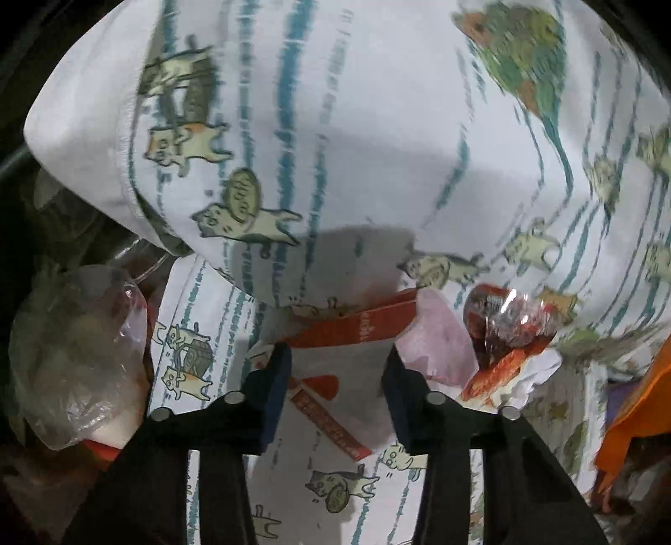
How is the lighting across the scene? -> Uneven, with bright areas and dark shadows
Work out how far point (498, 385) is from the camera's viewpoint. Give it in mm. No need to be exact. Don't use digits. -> one hundred thirty-eight millimetres
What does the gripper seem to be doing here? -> Reaching for a crumpled wrapper
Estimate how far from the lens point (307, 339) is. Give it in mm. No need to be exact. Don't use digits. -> one hundred thirty-six millimetres
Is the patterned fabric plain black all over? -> No
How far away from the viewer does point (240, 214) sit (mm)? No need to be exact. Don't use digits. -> one hundred four millimetres
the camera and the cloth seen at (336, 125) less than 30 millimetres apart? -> nope
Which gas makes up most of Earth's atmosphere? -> Nitrogen
